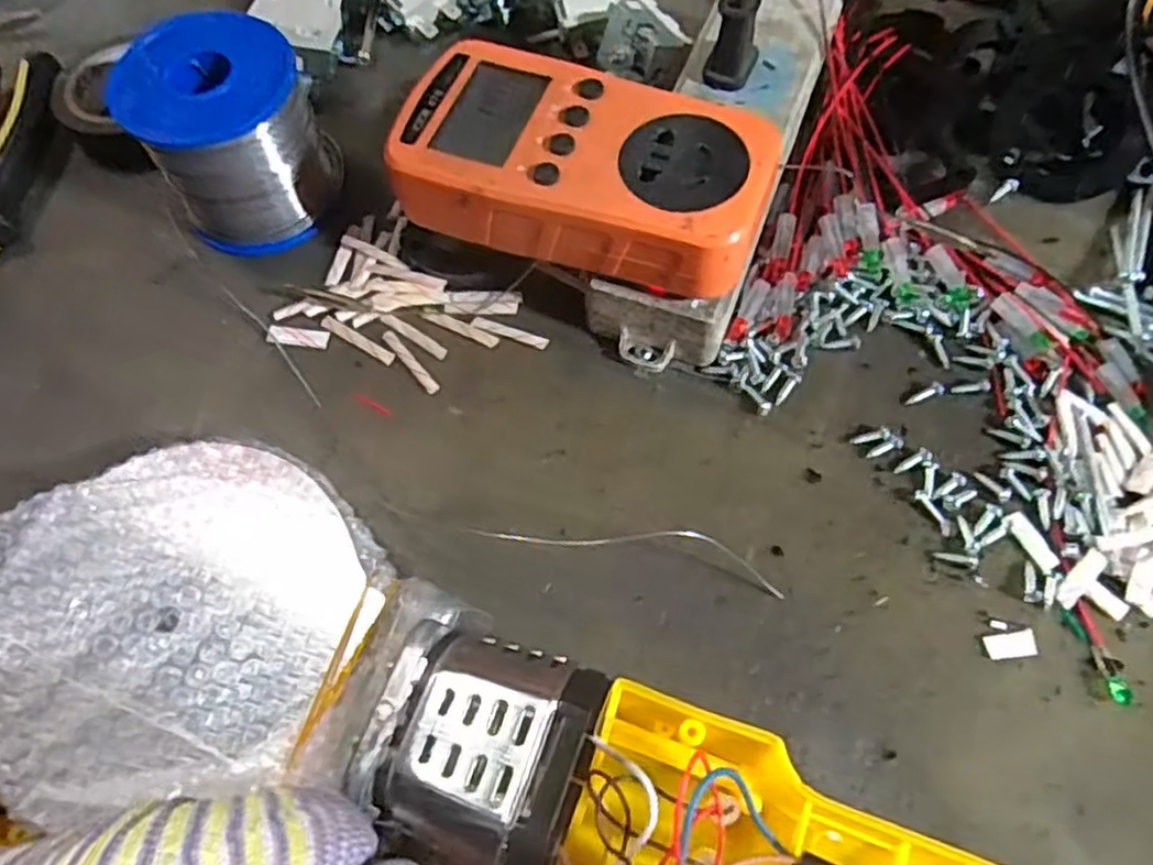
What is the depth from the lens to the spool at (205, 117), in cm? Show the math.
Opposite edges: (155, 24), (314, 235)
Physical span across the line of sight ≈ 10.5 cm
Span in pixels = √((314 − 155)² + (235 − 24)²) = 264 px
Focal length ≈ 760 px
Depth = focal length × physical span ÷ span in pixels = 760 × 10.5 ÷ 264 = 30.2 cm
